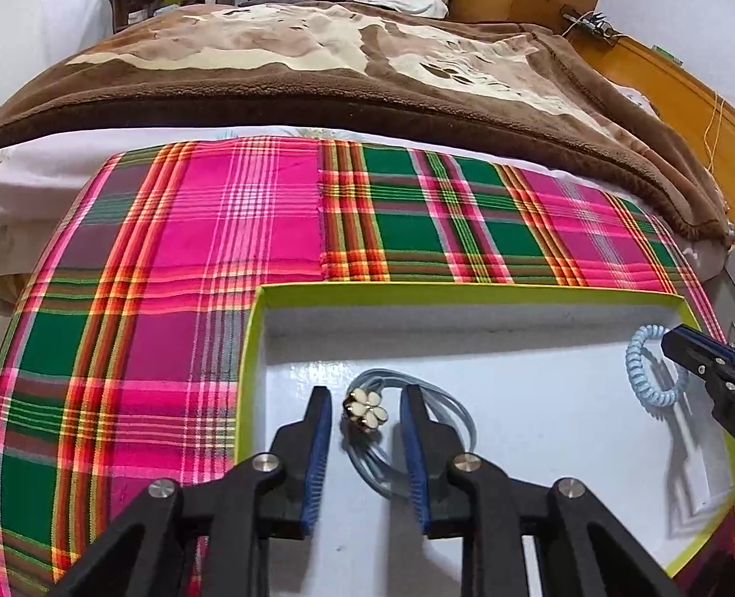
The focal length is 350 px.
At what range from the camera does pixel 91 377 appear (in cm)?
11.6

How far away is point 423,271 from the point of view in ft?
0.607

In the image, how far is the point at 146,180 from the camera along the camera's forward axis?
0.635ft

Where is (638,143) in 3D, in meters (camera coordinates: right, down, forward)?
(0.709, -0.411, 0.635)

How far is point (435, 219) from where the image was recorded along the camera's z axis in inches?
8.37

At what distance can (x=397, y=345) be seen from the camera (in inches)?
5.88

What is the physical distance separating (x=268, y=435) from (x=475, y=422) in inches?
3.31

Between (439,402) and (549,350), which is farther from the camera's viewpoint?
(549,350)

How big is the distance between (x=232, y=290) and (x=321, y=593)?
5.35 inches

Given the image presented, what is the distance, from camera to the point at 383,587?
0.092 metres

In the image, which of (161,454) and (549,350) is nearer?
(161,454)

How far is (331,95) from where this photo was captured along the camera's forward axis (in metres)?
0.335

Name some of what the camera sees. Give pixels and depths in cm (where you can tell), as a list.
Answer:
- white flower charm (367, 406): 12.0 cm
- band (646, 370)
- brown blanket (346, 65): 52.5 cm

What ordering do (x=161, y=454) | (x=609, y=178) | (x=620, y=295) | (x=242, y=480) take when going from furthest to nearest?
(x=609, y=178) → (x=620, y=295) → (x=161, y=454) → (x=242, y=480)

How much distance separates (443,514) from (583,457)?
0.113 meters

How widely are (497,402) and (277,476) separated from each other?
0.346 ft

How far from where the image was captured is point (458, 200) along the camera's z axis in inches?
9.02

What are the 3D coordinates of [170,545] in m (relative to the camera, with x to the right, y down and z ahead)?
(-0.041, 0.051, 0.050)
